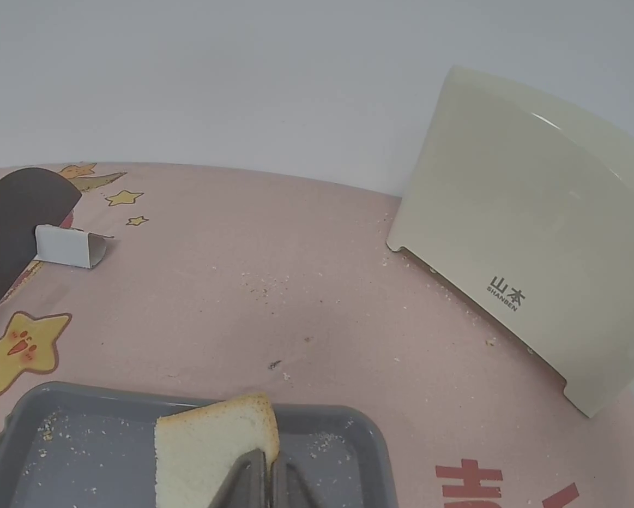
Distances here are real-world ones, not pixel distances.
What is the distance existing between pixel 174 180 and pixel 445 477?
0.38 m

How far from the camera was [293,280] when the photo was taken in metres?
0.20

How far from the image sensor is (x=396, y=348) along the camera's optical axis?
164 millimetres

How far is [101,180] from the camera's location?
0.31 metres

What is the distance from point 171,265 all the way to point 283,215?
13.1 centimetres

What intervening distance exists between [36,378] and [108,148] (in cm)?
40.4

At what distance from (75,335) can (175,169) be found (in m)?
0.30

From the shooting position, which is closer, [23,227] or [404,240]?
[23,227]

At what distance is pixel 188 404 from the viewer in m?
0.10

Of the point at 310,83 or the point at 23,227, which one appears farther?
the point at 310,83

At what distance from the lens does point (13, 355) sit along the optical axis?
0.310 feet

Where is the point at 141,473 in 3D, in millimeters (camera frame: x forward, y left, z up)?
(73, 64, -80)

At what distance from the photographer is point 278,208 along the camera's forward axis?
0.989 ft

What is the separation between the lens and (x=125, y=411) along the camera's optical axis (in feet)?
0.29

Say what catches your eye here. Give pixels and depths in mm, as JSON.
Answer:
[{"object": "bread", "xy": [200, 461], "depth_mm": 72}]

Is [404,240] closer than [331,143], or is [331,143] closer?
[404,240]

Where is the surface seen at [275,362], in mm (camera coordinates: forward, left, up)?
(138, 20, -55)

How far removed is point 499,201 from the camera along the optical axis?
188 mm
